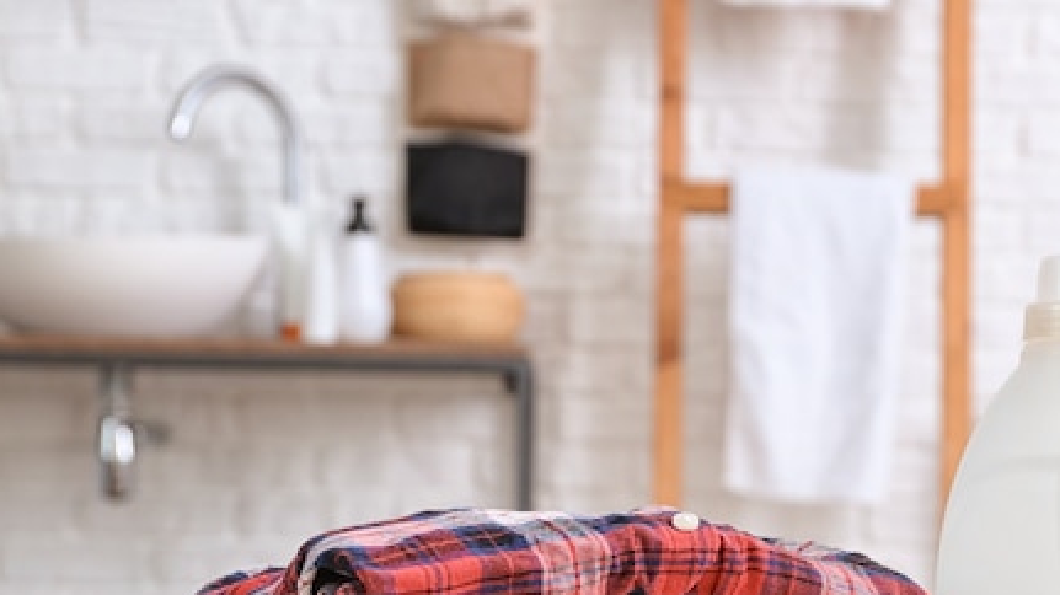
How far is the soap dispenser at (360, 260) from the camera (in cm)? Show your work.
Endpoints: (361, 195), (364, 344)
Physical size ≈ 21.0 cm
Apparent size = √((364 - 361)² + (344 - 195)²) = 149 px
Focal length ≈ 2070 px
Distance = focal length · physical size / apparent size = 2070 · 21.0 / 149 = 291.7 cm
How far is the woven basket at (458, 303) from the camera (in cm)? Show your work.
Endpoints: (392, 307), (525, 307)
Physical size ≈ 18.9 cm
Apparent size = 525 - 392 = 133 px
Distance = focal length · physical size / apparent size = 2070 · 18.9 / 133 = 294.2 cm
